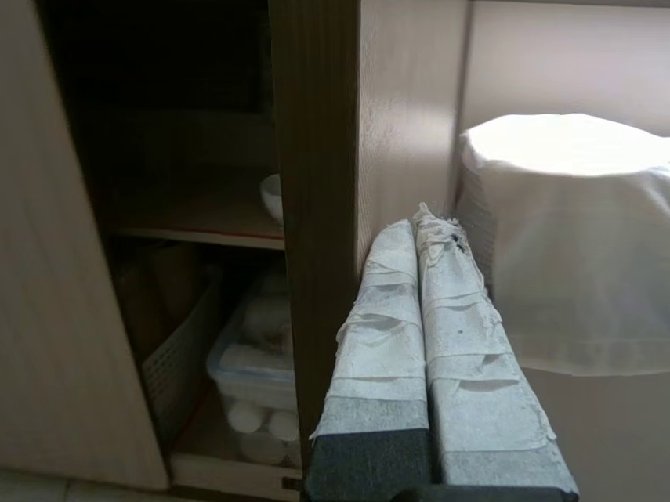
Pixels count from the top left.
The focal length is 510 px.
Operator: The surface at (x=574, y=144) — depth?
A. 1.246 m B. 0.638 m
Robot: B
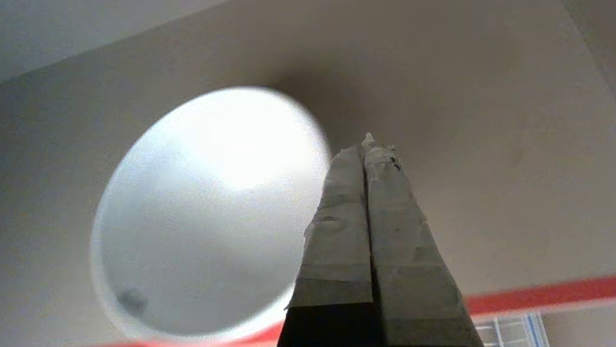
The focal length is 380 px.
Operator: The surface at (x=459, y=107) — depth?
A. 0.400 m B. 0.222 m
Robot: B
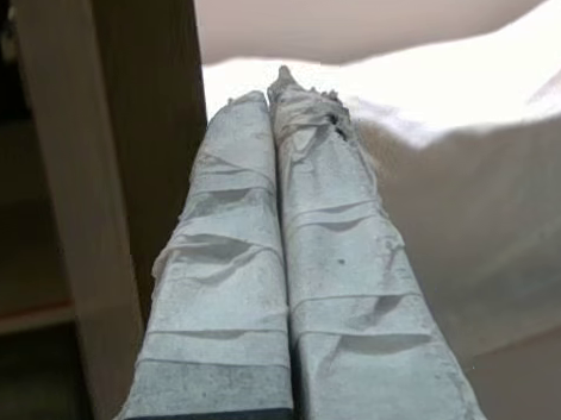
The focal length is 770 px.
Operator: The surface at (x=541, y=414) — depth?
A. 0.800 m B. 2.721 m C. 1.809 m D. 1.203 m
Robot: A
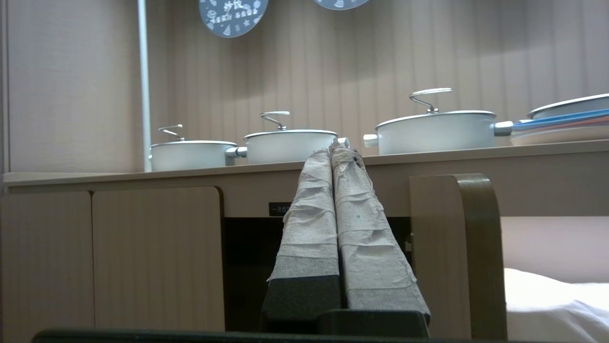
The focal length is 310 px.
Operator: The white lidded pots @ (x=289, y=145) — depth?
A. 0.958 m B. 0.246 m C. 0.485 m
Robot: A
